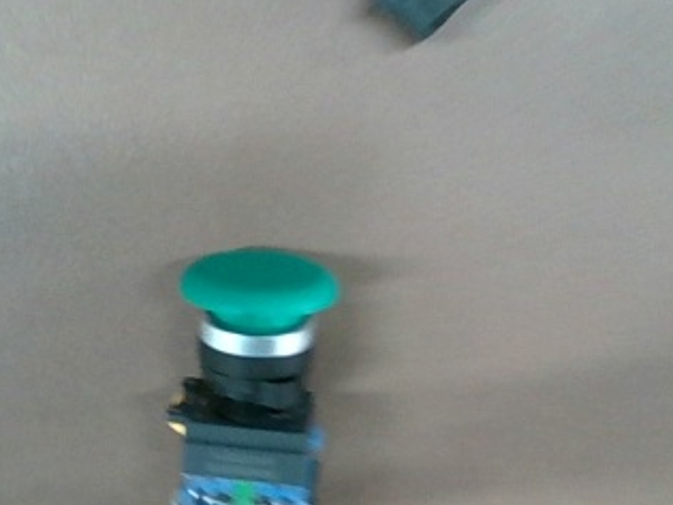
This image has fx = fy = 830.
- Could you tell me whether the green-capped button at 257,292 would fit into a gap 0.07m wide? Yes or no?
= yes
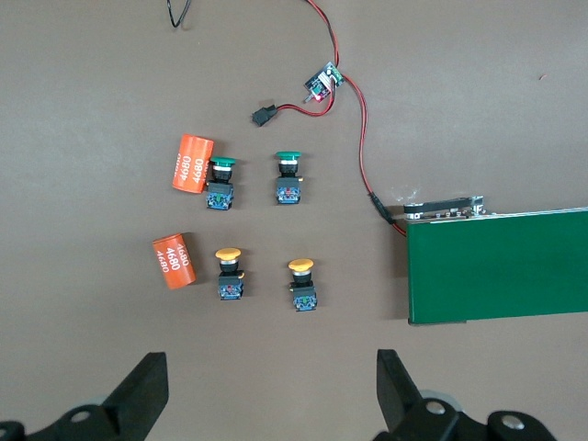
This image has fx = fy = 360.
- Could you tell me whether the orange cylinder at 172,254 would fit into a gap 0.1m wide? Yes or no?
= yes
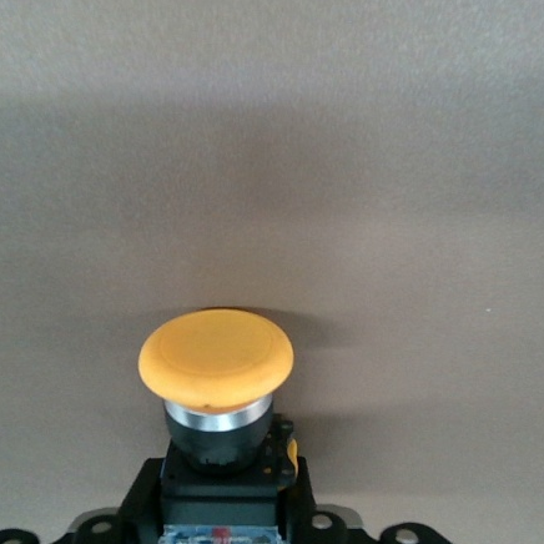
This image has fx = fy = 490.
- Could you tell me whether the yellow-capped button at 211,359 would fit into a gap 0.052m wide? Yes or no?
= yes
